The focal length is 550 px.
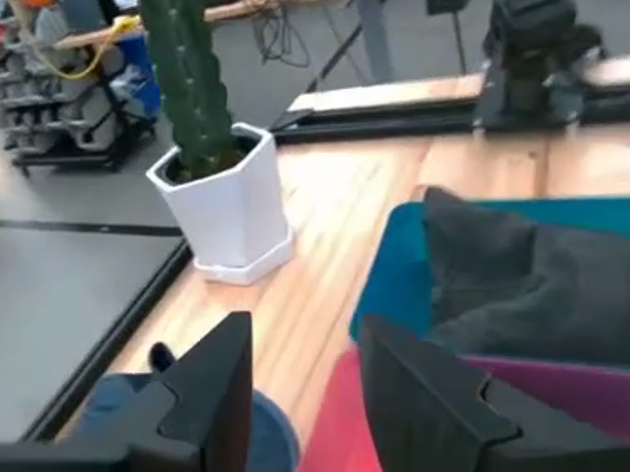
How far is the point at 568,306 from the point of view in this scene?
408 millimetres

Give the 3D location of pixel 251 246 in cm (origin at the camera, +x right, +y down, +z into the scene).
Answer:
(-7.3, 1.1, 60.3)

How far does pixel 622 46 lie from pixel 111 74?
8.828ft

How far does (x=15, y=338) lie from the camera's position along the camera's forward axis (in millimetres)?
2033

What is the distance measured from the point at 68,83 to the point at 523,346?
2.902m

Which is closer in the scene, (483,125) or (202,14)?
(202,14)

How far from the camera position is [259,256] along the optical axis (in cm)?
62.0

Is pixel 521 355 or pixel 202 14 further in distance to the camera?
pixel 202 14

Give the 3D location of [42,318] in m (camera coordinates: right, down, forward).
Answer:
(-1.113, 0.336, 2.108)

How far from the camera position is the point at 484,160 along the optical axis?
718 mm

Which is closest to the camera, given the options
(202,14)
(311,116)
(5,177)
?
(202,14)

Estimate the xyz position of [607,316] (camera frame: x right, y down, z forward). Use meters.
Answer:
(0.206, 0.058, 0.407)

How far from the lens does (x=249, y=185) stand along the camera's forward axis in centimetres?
56.2

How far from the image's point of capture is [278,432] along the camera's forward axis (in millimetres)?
419

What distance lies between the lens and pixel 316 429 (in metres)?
0.375

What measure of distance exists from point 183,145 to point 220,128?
43mm

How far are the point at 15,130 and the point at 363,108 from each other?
9.593 feet

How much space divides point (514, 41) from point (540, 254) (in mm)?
337

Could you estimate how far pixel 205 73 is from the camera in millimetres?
522

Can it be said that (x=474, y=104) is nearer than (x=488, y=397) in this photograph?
No

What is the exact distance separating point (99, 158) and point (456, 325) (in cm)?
295.5

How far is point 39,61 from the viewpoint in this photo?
8.684 ft

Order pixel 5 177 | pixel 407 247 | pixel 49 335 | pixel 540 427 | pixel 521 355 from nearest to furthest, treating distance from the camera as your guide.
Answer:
pixel 540 427
pixel 521 355
pixel 407 247
pixel 49 335
pixel 5 177
